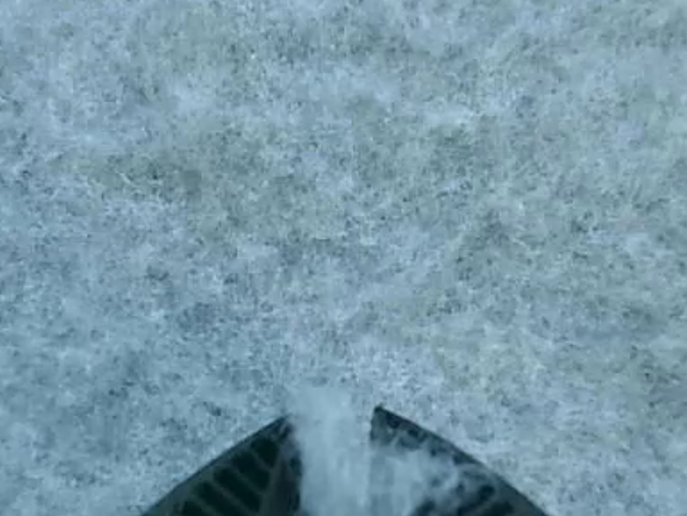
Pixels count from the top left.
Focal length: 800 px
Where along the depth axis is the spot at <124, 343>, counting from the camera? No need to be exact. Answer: roughly 5 inches
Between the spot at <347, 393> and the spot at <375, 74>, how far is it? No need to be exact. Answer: roughly 2 inches
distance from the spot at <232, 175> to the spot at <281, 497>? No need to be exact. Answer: roughly 2 inches
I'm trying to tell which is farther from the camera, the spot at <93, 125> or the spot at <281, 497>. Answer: the spot at <93, 125>
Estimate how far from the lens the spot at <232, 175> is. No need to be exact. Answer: roughly 6 inches
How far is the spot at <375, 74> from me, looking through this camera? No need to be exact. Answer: roughly 6 inches
